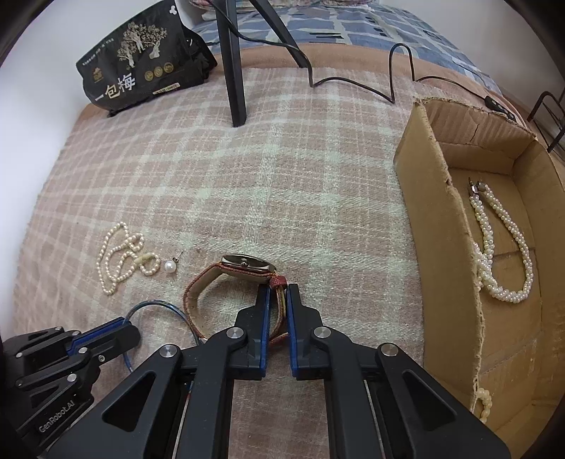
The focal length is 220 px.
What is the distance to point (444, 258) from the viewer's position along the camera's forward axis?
78mm

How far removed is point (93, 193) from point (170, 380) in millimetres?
259

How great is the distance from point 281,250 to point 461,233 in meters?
0.10

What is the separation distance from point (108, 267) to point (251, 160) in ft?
0.53

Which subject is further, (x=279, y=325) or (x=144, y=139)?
(x=144, y=139)

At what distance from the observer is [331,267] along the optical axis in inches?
4.94

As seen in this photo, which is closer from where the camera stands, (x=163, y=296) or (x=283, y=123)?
(x=163, y=296)

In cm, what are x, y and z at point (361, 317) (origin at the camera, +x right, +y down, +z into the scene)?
(4.8, 4.8, 11.2)

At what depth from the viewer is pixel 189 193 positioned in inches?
6.38

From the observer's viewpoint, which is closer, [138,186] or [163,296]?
[163,296]

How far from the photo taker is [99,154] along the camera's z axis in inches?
8.73

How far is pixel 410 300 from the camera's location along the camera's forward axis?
4.30 inches

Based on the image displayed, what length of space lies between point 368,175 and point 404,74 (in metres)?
0.20

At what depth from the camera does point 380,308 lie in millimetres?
112

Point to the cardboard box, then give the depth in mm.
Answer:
[431,219], 90 mm

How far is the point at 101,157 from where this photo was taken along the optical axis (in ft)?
0.71

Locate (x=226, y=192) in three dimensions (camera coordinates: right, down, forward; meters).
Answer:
(-0.039, -0.032, 0.157)

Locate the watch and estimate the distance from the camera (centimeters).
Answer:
(244, 275), 11.3 centimeters

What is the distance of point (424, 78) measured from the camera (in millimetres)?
185
